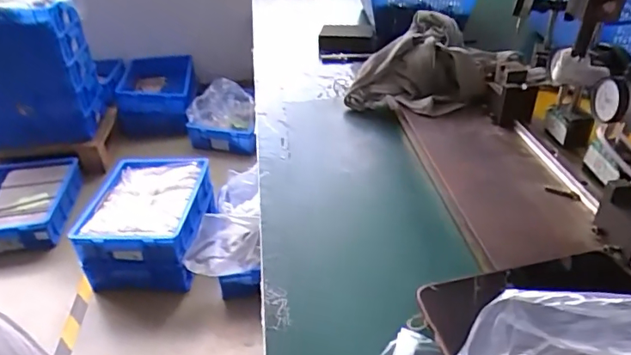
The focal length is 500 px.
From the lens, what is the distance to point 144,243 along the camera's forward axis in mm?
1383

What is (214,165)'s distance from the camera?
206.0cm

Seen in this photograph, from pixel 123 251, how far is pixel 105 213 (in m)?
0.20

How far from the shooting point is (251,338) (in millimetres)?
1305

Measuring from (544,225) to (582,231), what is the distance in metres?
0.03

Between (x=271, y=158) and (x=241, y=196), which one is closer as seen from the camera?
(x=271, y=158)

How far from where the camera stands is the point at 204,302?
58.55 inches

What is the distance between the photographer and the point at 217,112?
228.4cm

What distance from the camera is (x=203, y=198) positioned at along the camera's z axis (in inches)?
67.11

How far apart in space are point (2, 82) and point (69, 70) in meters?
0.24

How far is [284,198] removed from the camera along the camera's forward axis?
1.787 ft

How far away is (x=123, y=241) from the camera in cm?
140.0

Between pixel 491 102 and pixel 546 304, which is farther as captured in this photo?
pixel 491 102

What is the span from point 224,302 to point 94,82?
60.64 inches

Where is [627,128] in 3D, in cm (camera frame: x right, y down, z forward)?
(29.1, -4.6, 46.5)

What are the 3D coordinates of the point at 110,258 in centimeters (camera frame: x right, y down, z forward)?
(-59.0, 23.2, 143.0)

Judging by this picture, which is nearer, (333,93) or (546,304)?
(546,304)

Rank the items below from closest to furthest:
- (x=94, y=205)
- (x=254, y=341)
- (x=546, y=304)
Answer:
(x=546, y=304), (x=254, y=341), (x=94, y=205)

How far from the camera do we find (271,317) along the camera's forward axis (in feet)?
1.30

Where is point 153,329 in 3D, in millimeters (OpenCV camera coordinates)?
(-458, 429, 1404)

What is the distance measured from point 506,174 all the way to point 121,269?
1229 millimetres

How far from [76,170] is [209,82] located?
0.82 meters

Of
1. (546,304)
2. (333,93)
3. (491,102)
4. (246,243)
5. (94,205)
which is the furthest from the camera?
(94,205)
